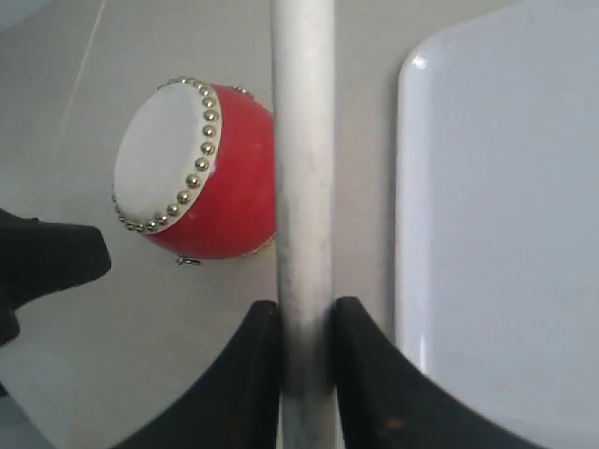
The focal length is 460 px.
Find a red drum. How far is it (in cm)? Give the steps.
Pixel: (234, 187)
Edges: (194, 79), (194, 259)
Size in the image = 259 - 79 = 180 px
Physical size ~ 12.6 cm
Distance = focal length * physical size / size in the image = 460 * 12.6 / 180 = 32.2 cm
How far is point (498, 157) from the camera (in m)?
0.280
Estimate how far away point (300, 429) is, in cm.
10.6
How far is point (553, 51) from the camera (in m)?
0.280
